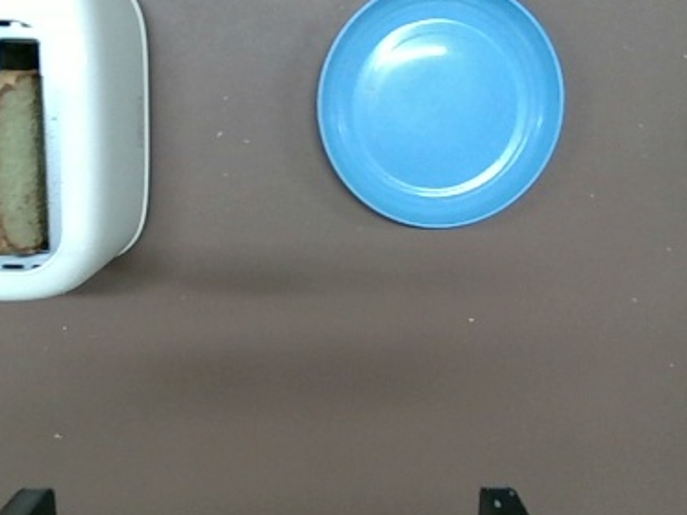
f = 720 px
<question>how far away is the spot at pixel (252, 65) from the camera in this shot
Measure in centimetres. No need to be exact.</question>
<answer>58cm</answer>
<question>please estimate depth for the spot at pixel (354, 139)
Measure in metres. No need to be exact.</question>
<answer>0.59m</answer>
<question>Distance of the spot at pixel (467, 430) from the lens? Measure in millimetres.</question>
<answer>663mm</answer>
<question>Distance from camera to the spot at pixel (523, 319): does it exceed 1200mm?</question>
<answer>no</answer>
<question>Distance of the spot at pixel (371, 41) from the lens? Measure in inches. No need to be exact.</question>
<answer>22in</answer>
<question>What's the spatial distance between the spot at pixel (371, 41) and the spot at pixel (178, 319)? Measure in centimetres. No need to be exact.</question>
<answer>28cm</answer>
